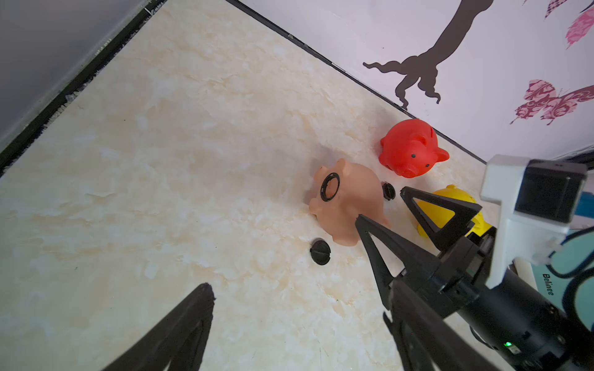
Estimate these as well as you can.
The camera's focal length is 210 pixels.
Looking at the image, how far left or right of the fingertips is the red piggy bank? Right: 21.8 cm.
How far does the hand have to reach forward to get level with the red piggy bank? 31.6 cm.
